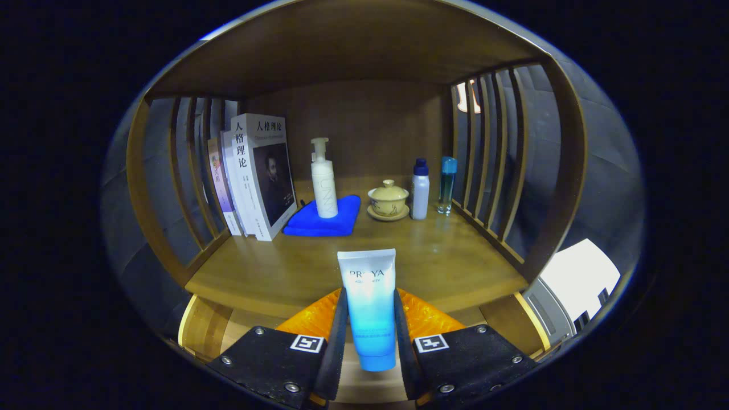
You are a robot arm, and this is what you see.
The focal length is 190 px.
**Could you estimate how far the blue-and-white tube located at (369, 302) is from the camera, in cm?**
11.7 cm, roughly.

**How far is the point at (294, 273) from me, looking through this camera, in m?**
0.238 m, roughly.

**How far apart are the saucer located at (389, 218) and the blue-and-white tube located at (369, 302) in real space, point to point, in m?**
That's roughly 0.259 m.

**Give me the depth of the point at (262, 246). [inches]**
About 11.6 in from the camera.

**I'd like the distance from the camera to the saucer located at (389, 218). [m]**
Roughly 0.366 m.

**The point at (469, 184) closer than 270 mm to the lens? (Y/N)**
N

